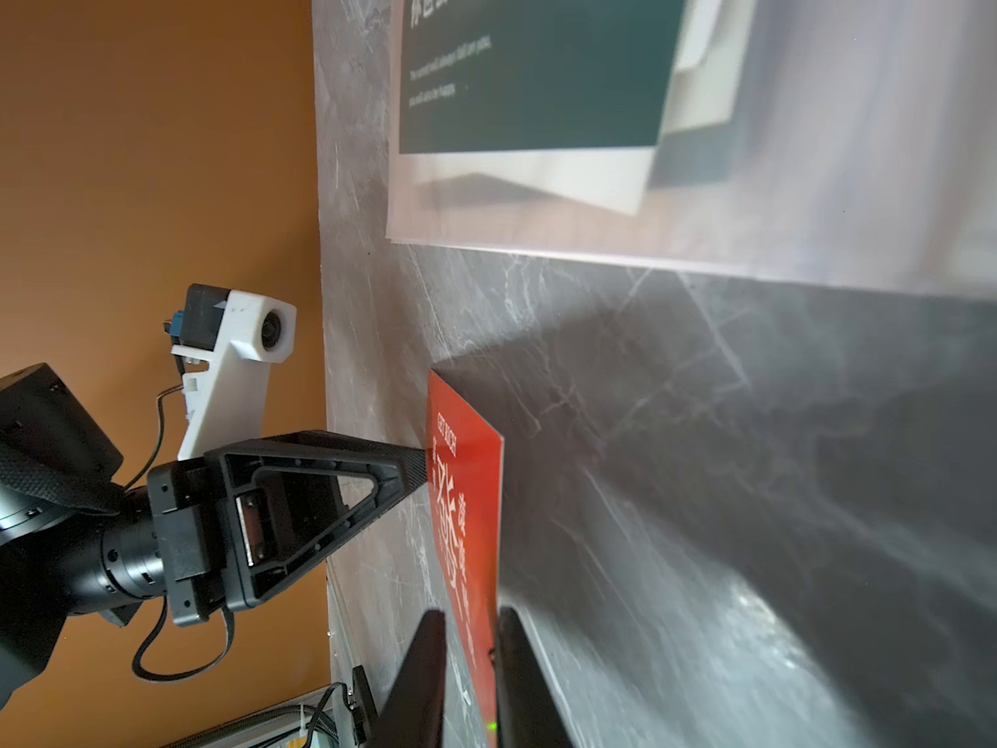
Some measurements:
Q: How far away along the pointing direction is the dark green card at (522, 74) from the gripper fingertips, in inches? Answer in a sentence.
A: The remaining forward travel before the fingers are even with the dark green card at (522, 74) is 2.4 in.
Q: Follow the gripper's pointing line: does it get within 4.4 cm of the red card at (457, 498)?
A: Yep
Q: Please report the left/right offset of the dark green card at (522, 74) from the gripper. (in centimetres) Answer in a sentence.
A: The lateral move that lines the hand up with the dark green card at (522, 74) is 1.2 cm to the right.
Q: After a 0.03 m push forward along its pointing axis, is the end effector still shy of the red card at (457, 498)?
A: Yep
